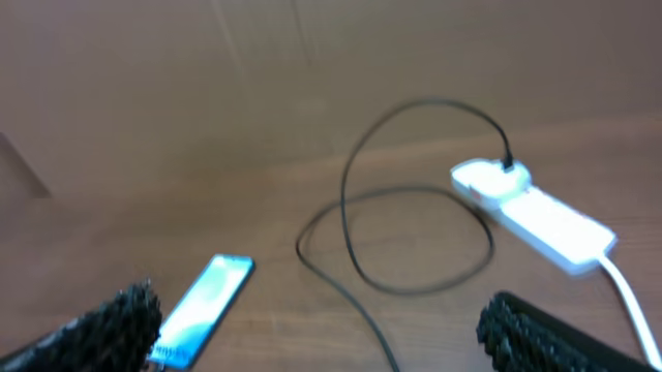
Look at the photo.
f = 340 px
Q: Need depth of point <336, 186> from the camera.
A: Roughly 23.4 inches.
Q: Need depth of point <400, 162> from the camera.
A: Roughly 23.9 inches.
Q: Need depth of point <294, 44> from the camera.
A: Roughly 23.5 inches.
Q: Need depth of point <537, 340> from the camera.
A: Roughly 2.9 inches.
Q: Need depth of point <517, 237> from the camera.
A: Roughly 15.7 inches.
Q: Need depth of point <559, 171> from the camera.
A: Roughly 18.8 inches.
